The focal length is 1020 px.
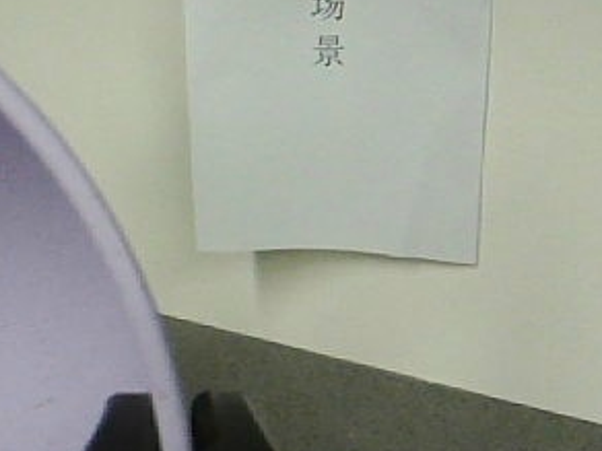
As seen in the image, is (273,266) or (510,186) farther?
(273,266)

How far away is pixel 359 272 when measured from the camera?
0.811 m

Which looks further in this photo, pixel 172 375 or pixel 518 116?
pixel 518 116

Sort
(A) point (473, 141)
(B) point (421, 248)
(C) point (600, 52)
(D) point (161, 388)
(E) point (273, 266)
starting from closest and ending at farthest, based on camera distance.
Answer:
1. (D) point (161, 388)
2. (C) point (600, 52)
3. (A) point (473, 141)
4. (B) point (421, 248)
5. (E) point (273, 266)

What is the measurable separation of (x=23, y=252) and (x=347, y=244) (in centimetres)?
64.6

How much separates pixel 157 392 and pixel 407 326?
70.9cm

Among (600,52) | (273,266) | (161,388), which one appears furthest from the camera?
(273,266)

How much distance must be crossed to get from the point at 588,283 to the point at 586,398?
9.3cm

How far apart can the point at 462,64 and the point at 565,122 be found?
7.5 cm

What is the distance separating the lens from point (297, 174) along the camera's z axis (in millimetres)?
767

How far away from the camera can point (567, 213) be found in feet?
2.340

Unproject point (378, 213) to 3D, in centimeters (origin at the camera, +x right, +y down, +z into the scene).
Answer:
(5.8, -1.0, 77.0)

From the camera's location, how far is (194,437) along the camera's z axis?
0.104 metres

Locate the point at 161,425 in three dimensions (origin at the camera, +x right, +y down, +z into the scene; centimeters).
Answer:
(-1.4, 2.1, 10.6)

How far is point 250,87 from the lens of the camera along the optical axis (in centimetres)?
73.7

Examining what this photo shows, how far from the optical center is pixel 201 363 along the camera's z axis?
86.2cm

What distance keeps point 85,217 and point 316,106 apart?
63.0cm

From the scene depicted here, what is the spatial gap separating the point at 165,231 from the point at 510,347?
0.995 ft

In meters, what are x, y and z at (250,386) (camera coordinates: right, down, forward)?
(-0.040, 0.130, 0.831)

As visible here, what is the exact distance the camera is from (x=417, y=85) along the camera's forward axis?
0.713 m

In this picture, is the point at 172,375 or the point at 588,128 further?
the point at 588,128

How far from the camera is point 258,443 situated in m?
0.103

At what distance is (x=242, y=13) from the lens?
71.0cm
